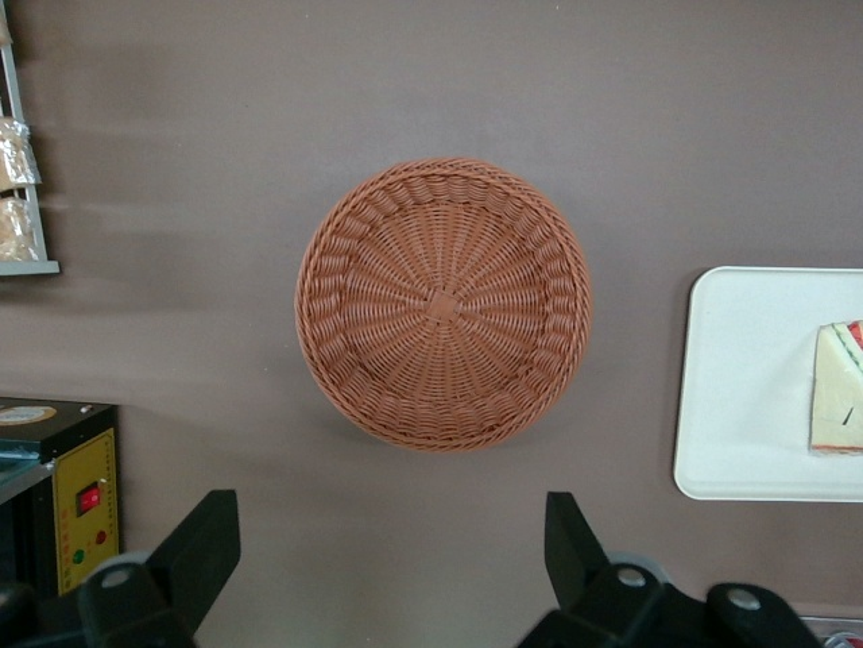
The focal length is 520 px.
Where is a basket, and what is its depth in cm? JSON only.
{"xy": [445, 301], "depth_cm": 55.2}
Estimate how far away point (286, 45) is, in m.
0.53
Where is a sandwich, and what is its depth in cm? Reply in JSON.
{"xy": [839, 404], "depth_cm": 58.0}
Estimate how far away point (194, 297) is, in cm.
57.1
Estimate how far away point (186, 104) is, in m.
0.54
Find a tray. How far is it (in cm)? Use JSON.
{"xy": [742, 380], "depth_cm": 57.7}
